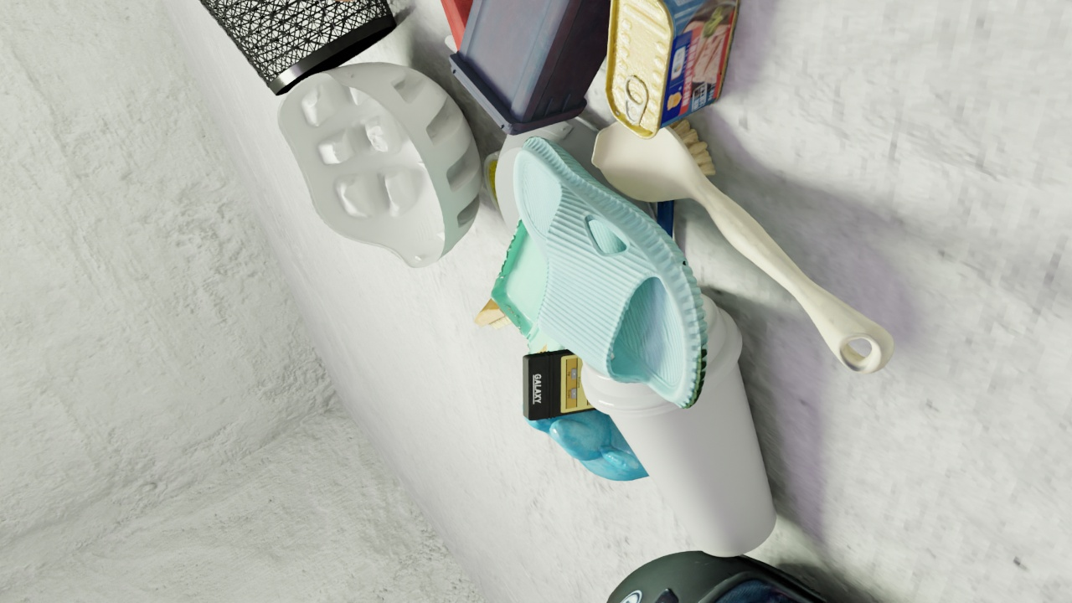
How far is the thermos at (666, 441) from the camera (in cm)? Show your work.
Opposite edges: (704, 296), (732, 556)
True size across the view ≈ 22.1 cm
Size in pixels = sqrt((732 - 704)^2 + (556 - 296)^2) = 262 px
Focal length ≈ 770 px
Depth = focal length * true size / size in pixels = 770 * 22.1 / 262 = 65.0 cm
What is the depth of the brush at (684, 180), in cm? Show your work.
Opposite edges: (604, 128), (893, 351)
True size across the view ≈ 22.7 cm
Size in pixels = sqrt((893 - 604)^2 + (351 - 128)^2) = 365 px
Depth = focal length * true size / size in pixels = 770 * 22.7 / 365 = 47.9 cm
